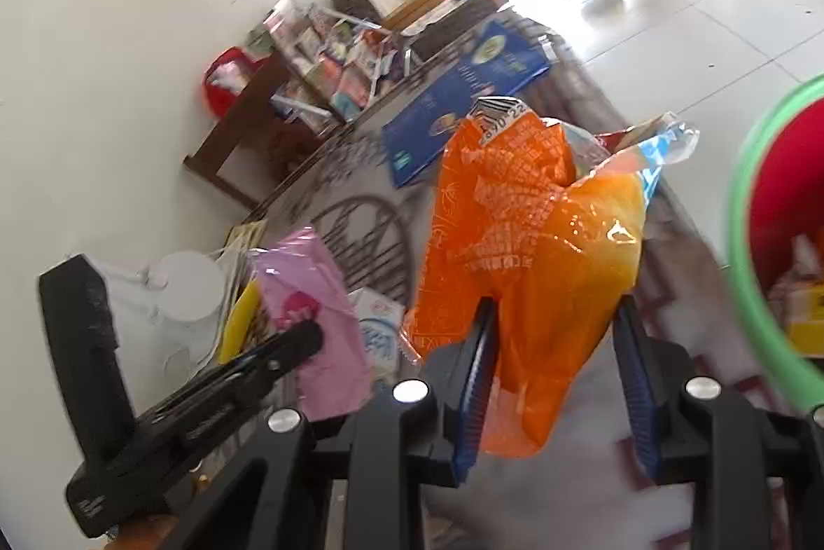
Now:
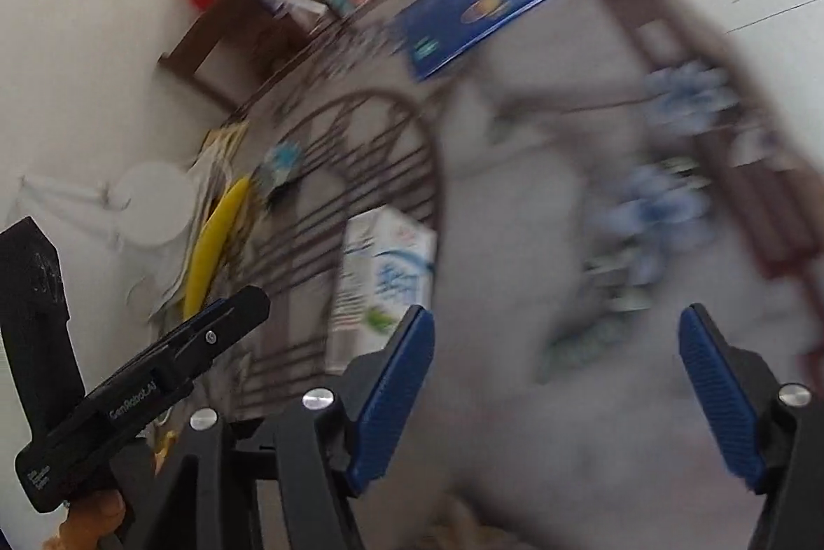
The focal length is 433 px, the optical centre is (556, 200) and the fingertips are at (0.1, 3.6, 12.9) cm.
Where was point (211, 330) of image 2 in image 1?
[272, 359]
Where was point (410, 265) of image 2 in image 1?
[384, 328]
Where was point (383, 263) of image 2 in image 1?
[363, 326]
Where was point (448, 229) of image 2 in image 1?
[413, 303]
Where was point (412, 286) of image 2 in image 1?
[386, 344]
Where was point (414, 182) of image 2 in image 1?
[392, 270]
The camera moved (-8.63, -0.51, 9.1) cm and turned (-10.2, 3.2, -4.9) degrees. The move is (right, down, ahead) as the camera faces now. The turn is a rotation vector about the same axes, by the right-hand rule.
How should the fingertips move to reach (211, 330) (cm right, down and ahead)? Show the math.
Match in image 1: (272, 359)
Lens distortion: too large to triangulate
Depth ≈ 12.9 cm
Right of the camera ≈ -14.2 cm
Down from the camera ≈ 5.3 cm
Offset = (right, down, depth) − fingertips = (-14.2, 5.3, 12.9) − (0.1, 3.6, 12.9) = (-14.3, 1.7, 0.0) cm
If I closed now, would that point be between the fingertips? no
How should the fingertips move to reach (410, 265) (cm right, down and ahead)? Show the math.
Match in image 1: (384, 328)
Lens distortion: too large to triangulate
Depth ≈ 27.6 cm
Right of the camera ≈ -9.8 cm
Down from the camera ≈ 4.4 cm
Offset = (right, down, depth) − fingertips = (-9.8, 4.4, 27.6) − (0.1, 3.6, 12.9) = (-9.9, 0.8, 14.7) cm
If I closed now, would that point be between the fingertips? no
